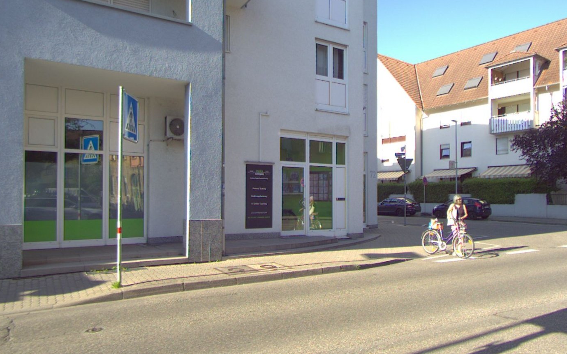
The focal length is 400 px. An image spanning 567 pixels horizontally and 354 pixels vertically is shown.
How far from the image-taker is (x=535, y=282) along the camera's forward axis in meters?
8.32

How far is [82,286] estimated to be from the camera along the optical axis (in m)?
7.83

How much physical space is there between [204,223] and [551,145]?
24.8 m

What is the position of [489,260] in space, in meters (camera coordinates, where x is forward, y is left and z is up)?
(11.26, -5.65, -2.21)

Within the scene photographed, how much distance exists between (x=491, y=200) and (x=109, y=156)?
93.7ft

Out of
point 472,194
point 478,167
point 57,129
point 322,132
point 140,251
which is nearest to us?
point 57,129

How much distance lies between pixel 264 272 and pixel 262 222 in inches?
101

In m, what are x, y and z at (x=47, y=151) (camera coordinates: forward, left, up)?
(9.16, 5.44, 0.57)

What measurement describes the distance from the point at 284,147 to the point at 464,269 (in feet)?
23.1

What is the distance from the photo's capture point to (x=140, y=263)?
382 inches

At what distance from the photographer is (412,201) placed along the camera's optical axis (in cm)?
3564

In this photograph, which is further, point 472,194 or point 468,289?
point 472,194

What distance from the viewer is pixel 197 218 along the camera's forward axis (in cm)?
904

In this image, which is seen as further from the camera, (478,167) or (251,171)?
(478,167)

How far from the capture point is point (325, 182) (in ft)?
46.5

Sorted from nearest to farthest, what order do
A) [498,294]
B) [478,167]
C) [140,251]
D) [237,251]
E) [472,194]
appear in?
[498,294] < [140,251] < [237,251] < [472,194] < [478,167]

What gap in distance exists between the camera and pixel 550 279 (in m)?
8.54

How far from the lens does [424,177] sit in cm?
3911

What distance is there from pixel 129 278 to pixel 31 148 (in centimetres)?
369

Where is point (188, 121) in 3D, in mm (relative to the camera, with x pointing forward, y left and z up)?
(9032, 2147, 1186)

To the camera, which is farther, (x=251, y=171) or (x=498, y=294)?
(x=251, y=171)

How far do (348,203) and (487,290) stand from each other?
6.31 m

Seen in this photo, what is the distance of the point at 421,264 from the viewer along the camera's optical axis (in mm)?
11169
